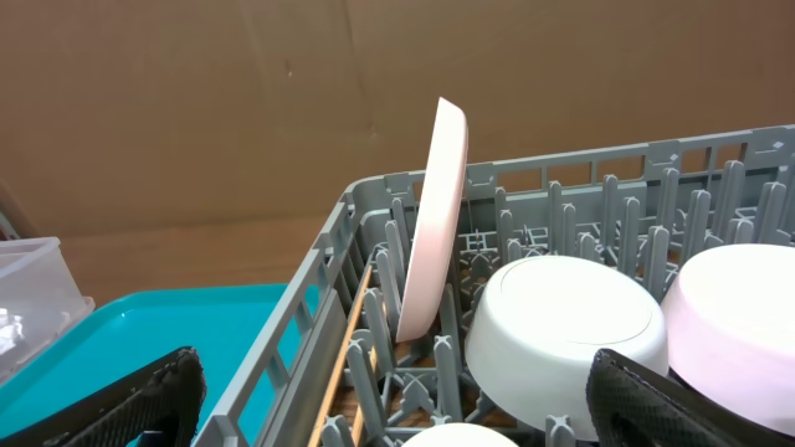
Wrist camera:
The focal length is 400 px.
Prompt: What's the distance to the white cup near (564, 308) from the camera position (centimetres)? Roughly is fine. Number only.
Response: 22

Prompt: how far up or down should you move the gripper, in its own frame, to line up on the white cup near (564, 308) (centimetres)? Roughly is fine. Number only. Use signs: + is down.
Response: +6

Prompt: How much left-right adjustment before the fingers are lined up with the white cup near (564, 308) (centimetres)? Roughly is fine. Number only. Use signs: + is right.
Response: +9

